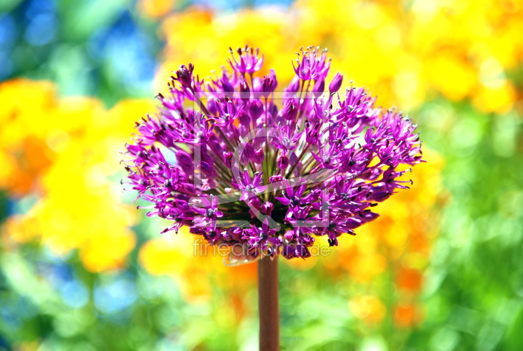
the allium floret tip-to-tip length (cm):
9
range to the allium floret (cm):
24
